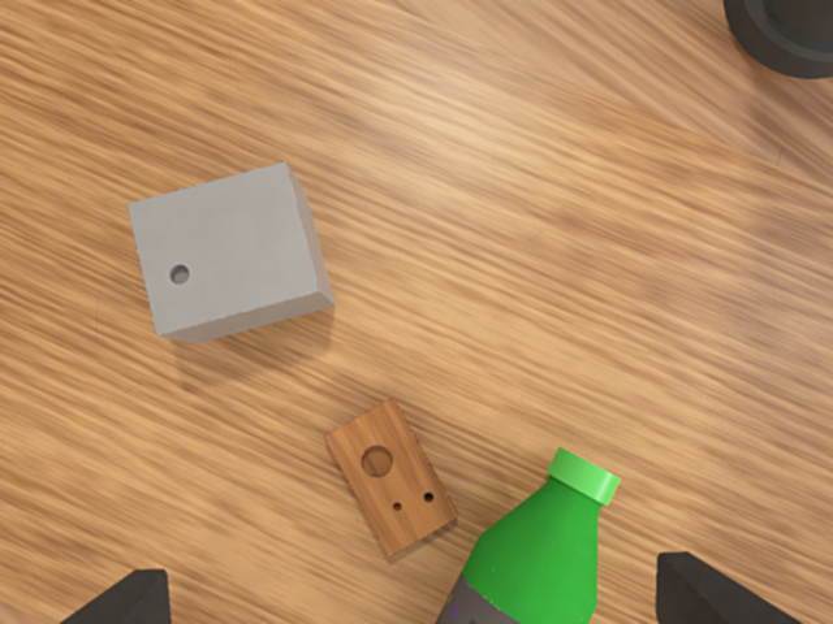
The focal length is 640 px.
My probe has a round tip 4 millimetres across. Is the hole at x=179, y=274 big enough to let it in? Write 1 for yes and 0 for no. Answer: 1
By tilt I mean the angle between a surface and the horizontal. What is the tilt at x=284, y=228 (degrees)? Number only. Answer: 0
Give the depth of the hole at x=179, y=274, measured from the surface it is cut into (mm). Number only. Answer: 5
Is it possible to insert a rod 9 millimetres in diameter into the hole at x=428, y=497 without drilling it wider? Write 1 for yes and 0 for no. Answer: 0
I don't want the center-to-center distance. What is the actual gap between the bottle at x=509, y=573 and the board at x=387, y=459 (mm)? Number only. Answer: 13
